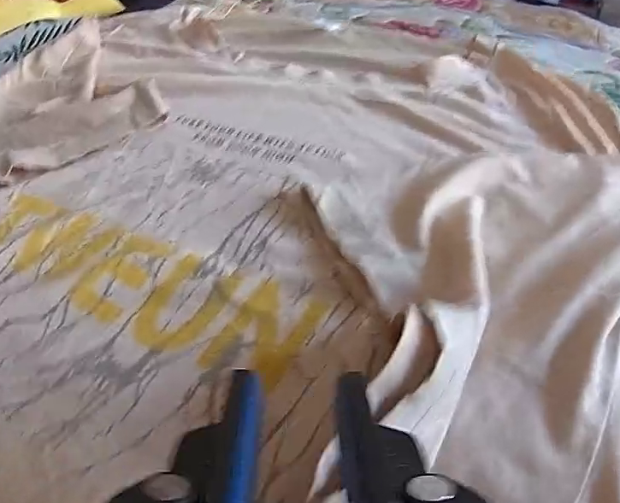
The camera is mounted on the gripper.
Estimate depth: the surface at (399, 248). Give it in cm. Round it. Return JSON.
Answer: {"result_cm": 22}
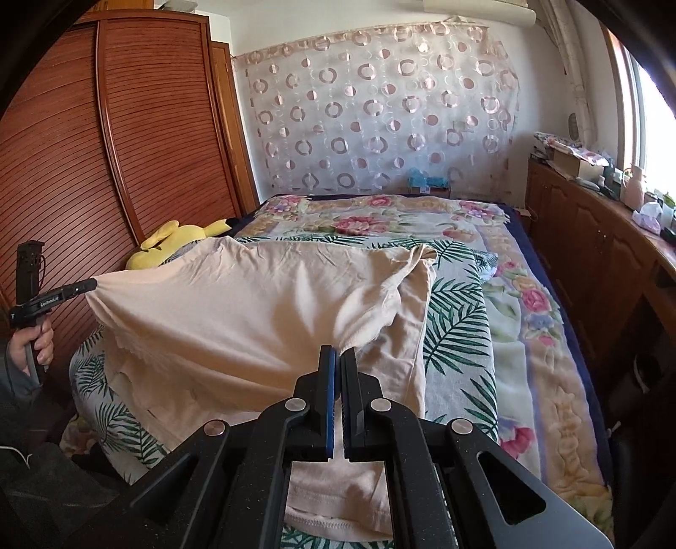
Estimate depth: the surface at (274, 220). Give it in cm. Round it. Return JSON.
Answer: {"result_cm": 135}
